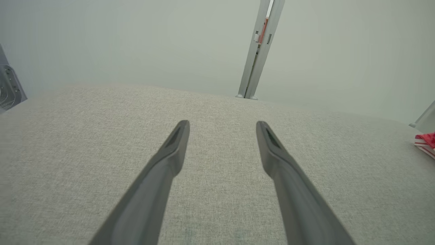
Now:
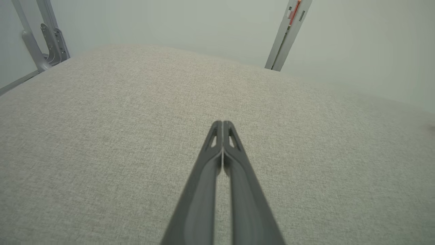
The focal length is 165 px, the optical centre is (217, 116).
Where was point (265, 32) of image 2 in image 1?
[235, 57]
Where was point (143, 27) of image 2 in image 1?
[105, 59]
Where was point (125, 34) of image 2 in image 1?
[86, 68]
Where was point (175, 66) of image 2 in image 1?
[130, 113]
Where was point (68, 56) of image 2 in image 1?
[23, 94]
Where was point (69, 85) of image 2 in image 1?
out of view
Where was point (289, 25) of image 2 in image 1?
[258, 49]
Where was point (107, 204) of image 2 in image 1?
out of view
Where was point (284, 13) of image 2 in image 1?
[252, 37]
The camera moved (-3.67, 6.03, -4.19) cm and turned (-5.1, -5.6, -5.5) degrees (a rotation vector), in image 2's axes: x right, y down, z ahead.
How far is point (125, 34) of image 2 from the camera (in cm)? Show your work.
Same point in image 1: (86, 68)
Lens distortion: too large to triangulate
Depth by eye: about 72.8 cm
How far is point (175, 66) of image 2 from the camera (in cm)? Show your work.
Same point in image 1: (130, 113)
Lens distortion: small
Without the rotation = (130, 113) rotated by (5.1, 5.6, 5.5) degrees = (150, 91)
Shift in x = 150 - 175 = -25 px
Pixels from centre = 150 - 217 = -67 px
Depth = (focal length * move right - pixels from centre * move ahead) / shift = (165 * (-3.67) - (-67) * (-4.19)) / (-25) = (-605.55 - 280.73) / (-25) = -886.28 / (-25) = 35.5 cm
